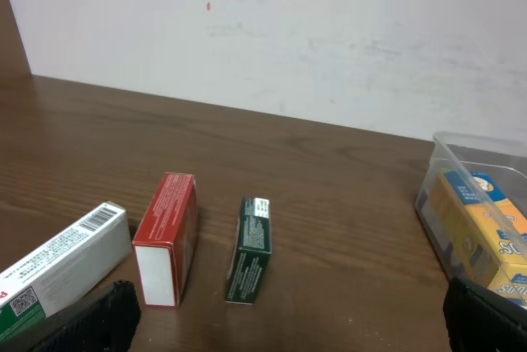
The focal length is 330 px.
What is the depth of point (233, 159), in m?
0.46
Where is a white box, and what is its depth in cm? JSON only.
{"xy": [49, 279], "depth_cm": 21.9}
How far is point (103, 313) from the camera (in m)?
0.08
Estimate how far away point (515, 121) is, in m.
0.56
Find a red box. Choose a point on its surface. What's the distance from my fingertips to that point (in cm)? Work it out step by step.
Where the fingertips would meet: pixel (281, 296), depth ≈ 9.5 cm
Red box: pixel (165, 240), depth ≈ 22.3 cm
Ahead = object depth - fingertip depth = 22.3 - 9.5 = 12.8 cm
Right of the fingertips ≈ -8.1 cm
Down from the fingertips ≈ 0.7 cm
Total distance = sqrt(ahead^2 + right^2 + down^2) = sqrt(12.8^2 + (-8.1)^2 + 0.7^2) = 15.2 cm
